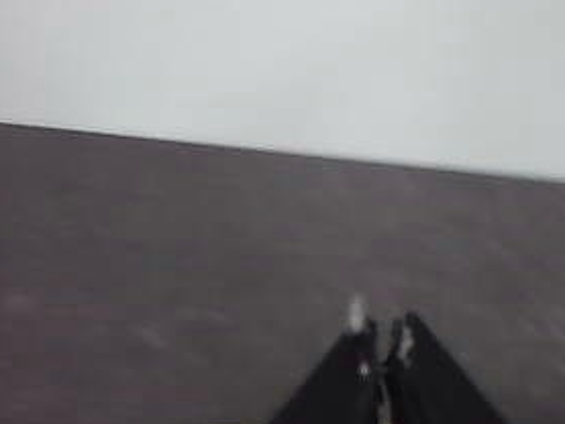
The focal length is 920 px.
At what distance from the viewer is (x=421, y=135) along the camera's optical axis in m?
0.827

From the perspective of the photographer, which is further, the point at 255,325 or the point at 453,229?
the point at 453,229

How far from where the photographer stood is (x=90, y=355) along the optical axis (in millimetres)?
561

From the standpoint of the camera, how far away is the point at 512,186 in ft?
2.854

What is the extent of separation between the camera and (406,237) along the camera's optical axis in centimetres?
74.7

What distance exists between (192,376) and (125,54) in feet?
0.875

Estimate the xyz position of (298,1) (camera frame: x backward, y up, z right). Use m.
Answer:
(-0.713, 0.164, 0.012)

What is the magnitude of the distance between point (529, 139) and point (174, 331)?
42.7 cm

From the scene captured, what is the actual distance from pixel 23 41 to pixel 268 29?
179mm

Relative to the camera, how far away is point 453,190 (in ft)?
2.727

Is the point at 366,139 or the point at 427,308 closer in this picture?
the point at 427,308

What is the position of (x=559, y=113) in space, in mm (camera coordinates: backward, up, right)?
(-849, 92, 261)

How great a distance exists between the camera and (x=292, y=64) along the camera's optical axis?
74.9 centimetres

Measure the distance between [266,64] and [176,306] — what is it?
0.749 ft

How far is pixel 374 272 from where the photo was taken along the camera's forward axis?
696 mm

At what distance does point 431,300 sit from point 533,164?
10.38 inches

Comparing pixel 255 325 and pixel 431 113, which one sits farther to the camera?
pixel 431 113

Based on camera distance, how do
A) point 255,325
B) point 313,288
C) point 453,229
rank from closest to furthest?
point 255,325 < point 313,288 < point 453,229

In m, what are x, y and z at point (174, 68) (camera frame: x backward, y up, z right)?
(-0.726, 0.112, -0.084)

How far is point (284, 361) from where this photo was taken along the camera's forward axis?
0.597 m

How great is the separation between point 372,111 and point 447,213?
4.34 inches

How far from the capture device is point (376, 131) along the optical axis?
812mm

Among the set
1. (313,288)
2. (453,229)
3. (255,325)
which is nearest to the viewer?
(255,325)
